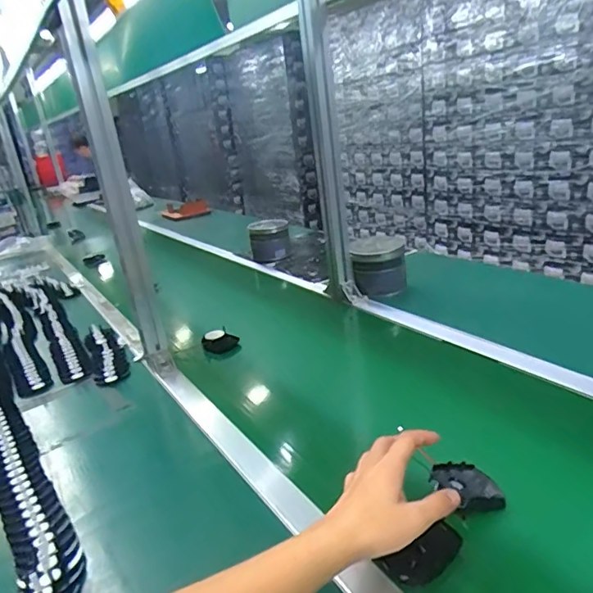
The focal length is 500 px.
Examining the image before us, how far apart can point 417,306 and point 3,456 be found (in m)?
1.191

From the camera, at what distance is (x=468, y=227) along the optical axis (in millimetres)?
2687

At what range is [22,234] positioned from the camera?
2.033 metres

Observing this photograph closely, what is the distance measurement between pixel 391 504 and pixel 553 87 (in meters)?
2.143

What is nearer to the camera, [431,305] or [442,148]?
[431,305]

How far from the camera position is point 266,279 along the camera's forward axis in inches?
62.31

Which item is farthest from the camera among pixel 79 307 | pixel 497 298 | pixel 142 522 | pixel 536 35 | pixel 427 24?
pixel 427 24

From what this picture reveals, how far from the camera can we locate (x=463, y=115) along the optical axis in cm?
243.3

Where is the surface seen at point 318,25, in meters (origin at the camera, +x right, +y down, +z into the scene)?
(0.041, -0.514, 0.943)

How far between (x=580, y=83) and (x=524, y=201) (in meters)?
0.558

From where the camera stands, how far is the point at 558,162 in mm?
2139

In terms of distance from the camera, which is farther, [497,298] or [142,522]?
[497,298]

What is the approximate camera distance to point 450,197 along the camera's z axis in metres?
2.719

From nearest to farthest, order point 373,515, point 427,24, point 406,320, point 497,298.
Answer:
point 373,515 < point 406,320 < point 497,298 < point 427,24

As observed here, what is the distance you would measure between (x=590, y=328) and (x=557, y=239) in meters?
1.008

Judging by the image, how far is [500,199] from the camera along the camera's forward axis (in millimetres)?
2475

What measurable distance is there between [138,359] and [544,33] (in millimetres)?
2033

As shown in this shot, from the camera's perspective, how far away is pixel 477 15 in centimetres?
221.0

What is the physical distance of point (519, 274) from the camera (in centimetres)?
147.4

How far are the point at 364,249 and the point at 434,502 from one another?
0.749 meters

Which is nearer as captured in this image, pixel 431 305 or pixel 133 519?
pixel 133 519

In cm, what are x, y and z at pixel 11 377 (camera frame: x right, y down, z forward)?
(-53.4, 15.3, 93.1)

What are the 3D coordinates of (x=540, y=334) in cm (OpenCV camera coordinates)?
(72.8, 11.4, 148.5)
